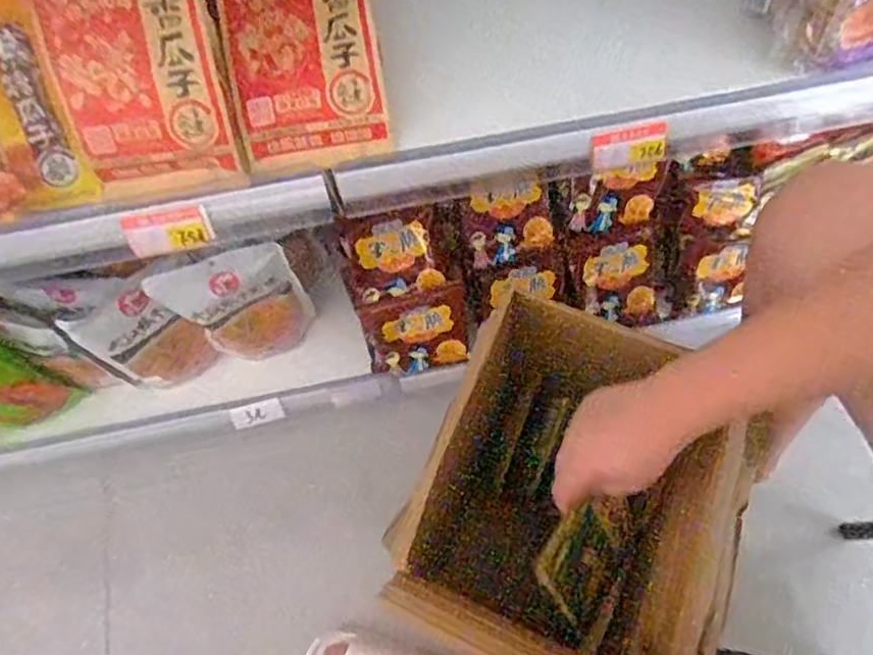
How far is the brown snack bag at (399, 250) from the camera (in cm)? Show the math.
Edges: (342, 265), (455, 245)
Physical span ≈ 14.9 cm
Apparent span = √((455 − 342)² + (265 − 245)²) = 115 px
Focal length ≈ 660 px
Depth = focal length × physical span ÷ apparent span = 660 × 14.9 ÷ 115 = 85.5 cm
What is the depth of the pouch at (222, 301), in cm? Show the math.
Edges: (145, 294), (285, 250)
Physical span ≈ 18.9 cm
Apparent span = √((285 − 145)² + (294 − 250)²) = 147 px
Depth = focal length × physical span ÷ apparent span = 660 × 18.9 ÷ 147 = 84.9 cm
